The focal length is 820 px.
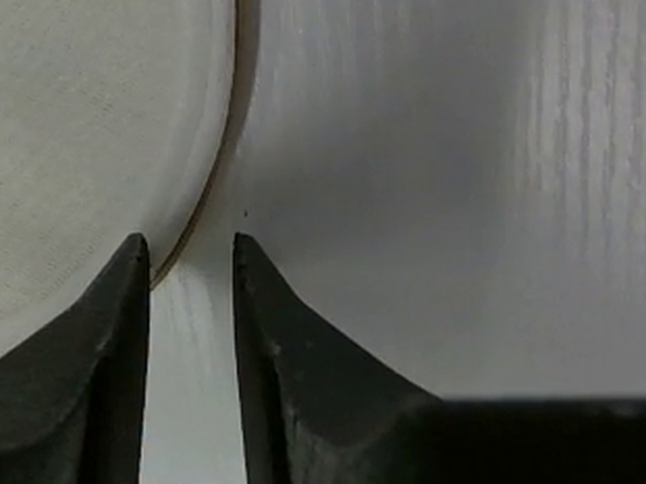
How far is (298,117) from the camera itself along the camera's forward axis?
0.14 meters

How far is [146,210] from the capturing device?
150 millimetres

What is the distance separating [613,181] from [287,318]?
0.06 meters

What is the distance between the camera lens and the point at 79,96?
14.1 centimetres

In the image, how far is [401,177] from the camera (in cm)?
14.3

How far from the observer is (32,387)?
3.21 inches

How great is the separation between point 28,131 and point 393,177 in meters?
0.07

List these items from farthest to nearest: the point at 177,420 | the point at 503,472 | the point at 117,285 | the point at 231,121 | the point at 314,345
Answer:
1. the point at 177,420
2. the point at 231,121
3. the point at 117,285
4. the point at 314,345
5. the point at 503,472

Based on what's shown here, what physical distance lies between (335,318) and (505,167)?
41 millimetres

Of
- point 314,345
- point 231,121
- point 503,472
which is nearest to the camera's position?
point 503,472

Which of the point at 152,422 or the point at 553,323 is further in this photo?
the point at 152,422

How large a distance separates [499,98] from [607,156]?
0.063 ft

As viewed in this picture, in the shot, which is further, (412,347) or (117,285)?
(412,347)

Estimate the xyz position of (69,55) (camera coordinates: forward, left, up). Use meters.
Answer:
(0.138, 0.045, 0.033)

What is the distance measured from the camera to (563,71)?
13.2 cm

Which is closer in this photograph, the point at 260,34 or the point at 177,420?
the point at 260,34

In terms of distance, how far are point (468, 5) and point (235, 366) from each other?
0.262 ft

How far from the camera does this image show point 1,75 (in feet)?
0.46

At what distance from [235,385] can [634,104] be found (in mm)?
87

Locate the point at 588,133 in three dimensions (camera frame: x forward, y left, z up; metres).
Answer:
(0.135, -0.042, 0.018)

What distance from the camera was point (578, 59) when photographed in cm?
13.1

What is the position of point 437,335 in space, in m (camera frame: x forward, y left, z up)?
(0.153, -0.020, -0.016)

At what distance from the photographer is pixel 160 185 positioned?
0.483 ft
